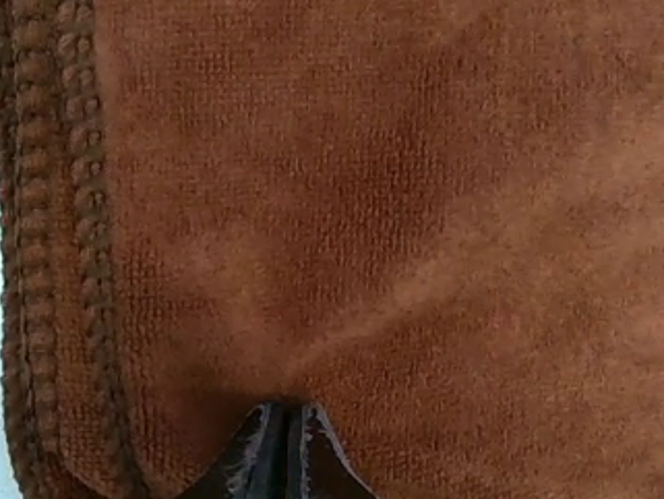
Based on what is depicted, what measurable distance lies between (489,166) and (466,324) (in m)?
0.030

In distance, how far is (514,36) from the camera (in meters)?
0.142

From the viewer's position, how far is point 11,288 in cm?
13.2

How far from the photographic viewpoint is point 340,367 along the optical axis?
14.7cm

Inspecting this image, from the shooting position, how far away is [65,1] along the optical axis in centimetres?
12.5

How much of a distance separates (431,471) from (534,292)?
4.0cm

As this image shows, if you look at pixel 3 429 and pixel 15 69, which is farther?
pixel 3 429

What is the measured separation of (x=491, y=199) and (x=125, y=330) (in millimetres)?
68

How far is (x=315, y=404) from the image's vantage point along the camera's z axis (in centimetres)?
14.3

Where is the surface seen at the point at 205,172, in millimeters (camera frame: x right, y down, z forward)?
(-21, -13, 136)

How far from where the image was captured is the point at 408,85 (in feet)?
0.460

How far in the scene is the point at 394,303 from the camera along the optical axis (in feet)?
0.480

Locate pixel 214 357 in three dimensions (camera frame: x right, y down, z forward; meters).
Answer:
(-0.020, 0.019, 0.139)

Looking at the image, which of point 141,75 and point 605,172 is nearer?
point 141,75

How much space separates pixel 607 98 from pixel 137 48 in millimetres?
83

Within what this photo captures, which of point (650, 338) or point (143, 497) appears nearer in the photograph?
point (143, 497)

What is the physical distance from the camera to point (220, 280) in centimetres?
13.7

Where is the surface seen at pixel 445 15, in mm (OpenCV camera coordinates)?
(19, -40, 140)

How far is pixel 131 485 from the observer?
13.7 cm

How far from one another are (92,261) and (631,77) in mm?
101
